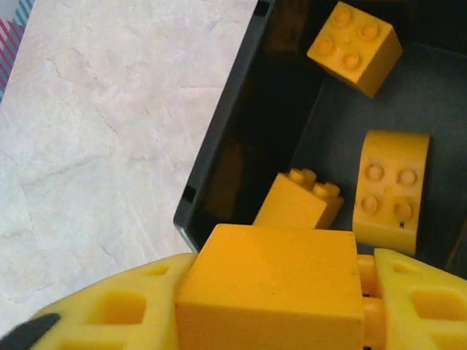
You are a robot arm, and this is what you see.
Prompt: How far are the pincers' tips from the black bin seen at <226, 145>?
Response: ~8.2cm.

Prompt: Determine whether the yellow brick seen at <260, 306> is within 5cm of the end-effector fingertips. Yes or no?
Response: Yes.

